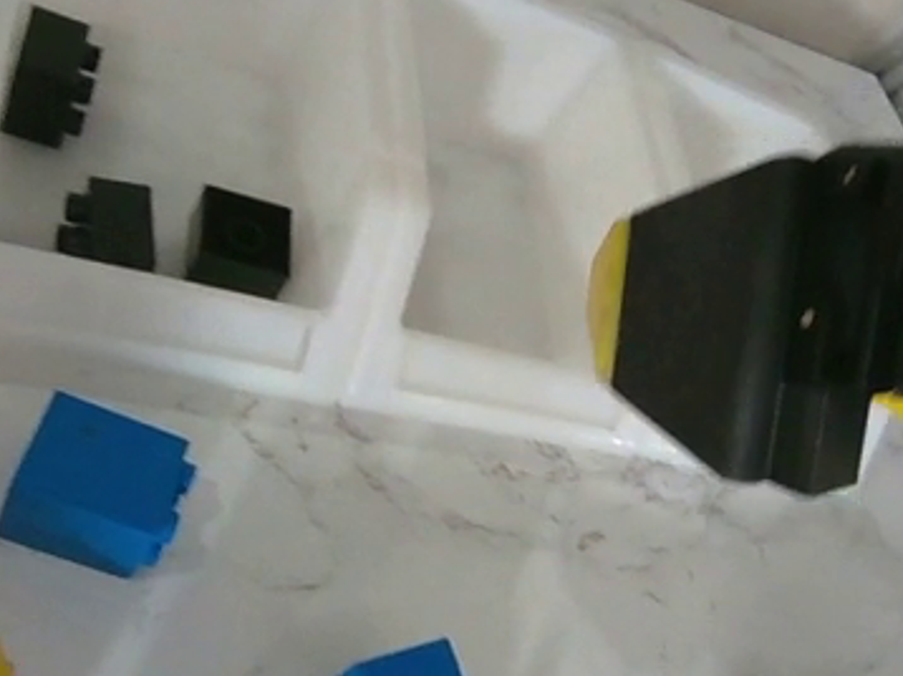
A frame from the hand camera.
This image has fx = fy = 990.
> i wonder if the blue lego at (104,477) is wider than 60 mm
No.
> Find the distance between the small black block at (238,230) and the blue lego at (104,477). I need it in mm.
108
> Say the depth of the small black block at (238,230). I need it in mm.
334
